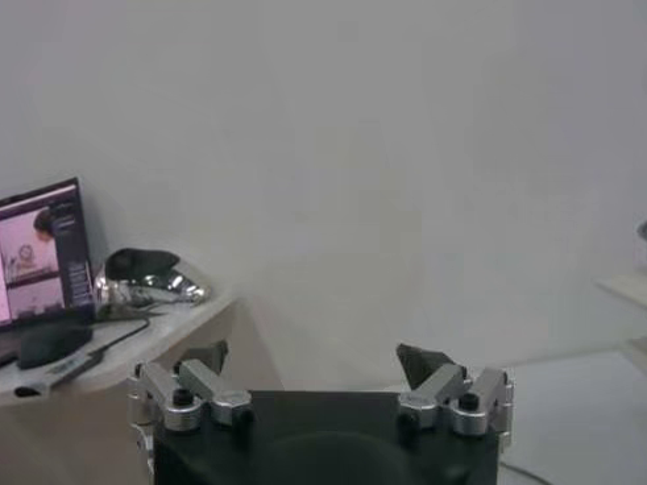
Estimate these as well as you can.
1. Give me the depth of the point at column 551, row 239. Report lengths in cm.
65.3 cm
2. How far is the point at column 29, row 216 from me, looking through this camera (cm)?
80.8 cm
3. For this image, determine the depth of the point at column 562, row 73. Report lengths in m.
0.635 m
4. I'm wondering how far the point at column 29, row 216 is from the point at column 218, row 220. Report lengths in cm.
39.2 cm
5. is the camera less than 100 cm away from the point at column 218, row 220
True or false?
true
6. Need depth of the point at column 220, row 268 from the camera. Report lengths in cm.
75.7 cm
